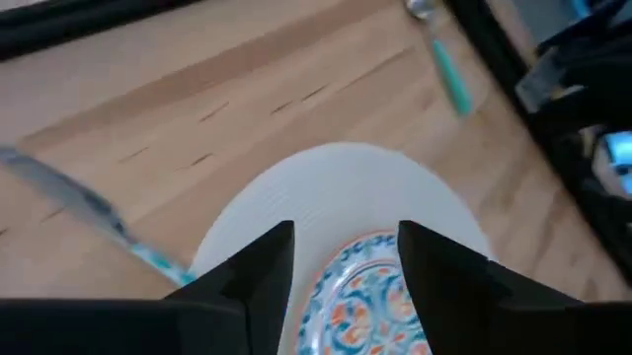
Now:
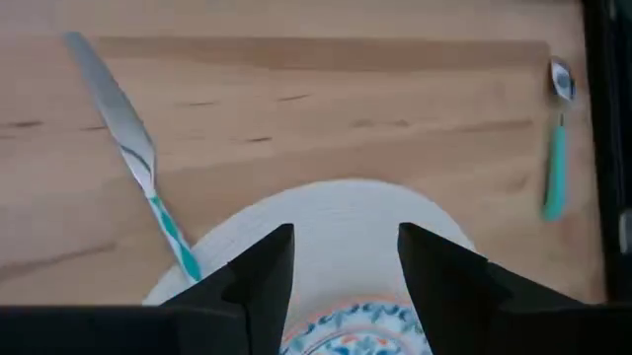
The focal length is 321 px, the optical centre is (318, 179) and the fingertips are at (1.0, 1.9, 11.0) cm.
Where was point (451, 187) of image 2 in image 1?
[381, 125]
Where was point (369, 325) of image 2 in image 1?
[366, 262]
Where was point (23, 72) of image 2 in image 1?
out of view
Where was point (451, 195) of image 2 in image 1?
[383, 132]
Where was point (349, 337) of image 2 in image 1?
[355, 280]
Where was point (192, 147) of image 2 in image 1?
[149, 190]
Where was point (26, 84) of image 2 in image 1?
out of view
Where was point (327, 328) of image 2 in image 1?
[333, 281]
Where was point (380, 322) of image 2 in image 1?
[374, 256]
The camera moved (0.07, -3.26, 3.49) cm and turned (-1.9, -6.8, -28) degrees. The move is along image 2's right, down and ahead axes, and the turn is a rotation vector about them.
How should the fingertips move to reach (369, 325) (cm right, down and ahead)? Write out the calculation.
Match in image 1: (366, 262)
Lens distortion: small
With the camera's turn undone = (366, 262) rotated by (1.9, 6.8, 28) degrees = (361, 274)
Shift in y = 274 - 325 = -51 px
Pixels from centre = 274 - 179 = 95 px
Depth = (focal length * move down - pixels from centre * move ahead) / shift = (321 * (-3.26) - 95 * 3.49) / (-51) = (-1046.46 - 331.55) / (-51) = -1378.01 / (-51) = 27.0 cm
Right of the camera = (x - centre x) * depth / focal length = (369 - 318) * 27.0 / 321 = 4.3 cm
Down from the camera = (y - centre y) * depth / focal length = (325 - 179) * 27.0 / 321 = 12.3 cm
Offset = (right, down, depth) - fingertips = (4.3, 12.3, 27.0) - (1.0, 1.9, 11.0) = (3.3, 10.4, 16.0) cm
If I closed now, would that point be between the fingertips? no
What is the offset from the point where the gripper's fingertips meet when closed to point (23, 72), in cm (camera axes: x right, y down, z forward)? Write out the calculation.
Match in image 1: out of view, so can't triangulate
Depth ~ 18.4 cm
Right of the camera ~ -17.2 cm
Down from the camera ~ -6.3 cm
Offset = (right, down, depth) - fingertips = (-17.2, -6.3, 18.4) - (1.0, 1.9, 11.0) = (-18.2, -8.2, 7.4) cm
If I closed now, would that point be between the fingertips? no
